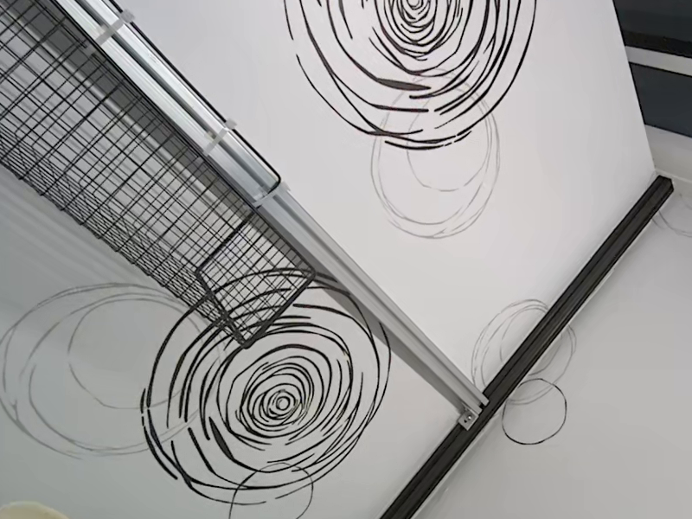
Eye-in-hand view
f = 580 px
(1) The spot at x=48, y=239 is how far from the camera? Report lengths in millimetres.
Solution: 635
(2) Give me the range from the camera to the spot at x=582, y=255. Report lengths in millimetres.
Solution: 976
(3) How far does the spot at x=582, y=255 sit from the spot at x=687, y=477? Report lengths in millimetres.
Solution: 408
(4) Say how far the spot at x=48, y=239 is from the spot at x=608, y=458. Report lengths in millimetres.
Solution: 730
(5) The spot at x=28, y=189 and the spot at x=608, y=458: which one is nearer to the camera?
Solution: spot at x=28, y=189
(6) Please give distance of the spot at x=271, y=431 from the spot at x=28, y=189. Report lengths in millimetres.
Solution: 371
